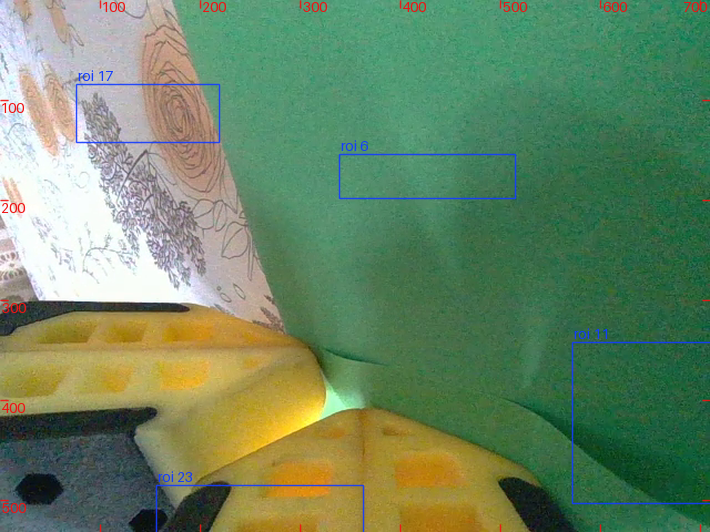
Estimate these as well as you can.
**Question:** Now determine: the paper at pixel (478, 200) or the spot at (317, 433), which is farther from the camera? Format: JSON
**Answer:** {"answer": "spot at (317, 433)"}

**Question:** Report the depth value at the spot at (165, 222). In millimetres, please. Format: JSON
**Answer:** {"answer_mm": 137}

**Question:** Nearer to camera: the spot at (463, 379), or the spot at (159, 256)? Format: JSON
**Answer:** {"answer": "spot at (463, 379)"}

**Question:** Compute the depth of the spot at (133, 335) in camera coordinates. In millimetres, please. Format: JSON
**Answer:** {"answer_mm": 96}

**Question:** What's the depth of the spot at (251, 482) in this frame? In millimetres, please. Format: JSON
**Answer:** {"answer_mm": 62}

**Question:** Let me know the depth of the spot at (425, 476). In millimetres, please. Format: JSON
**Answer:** {"answer_mm": 71}

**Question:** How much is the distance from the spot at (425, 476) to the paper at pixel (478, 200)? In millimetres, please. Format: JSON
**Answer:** {"answer_mm": 46}

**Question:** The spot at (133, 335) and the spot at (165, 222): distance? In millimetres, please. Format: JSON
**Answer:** {"answer_mm": 52}

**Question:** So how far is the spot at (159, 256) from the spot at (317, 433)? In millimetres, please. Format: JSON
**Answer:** {"answer_mm": 103}

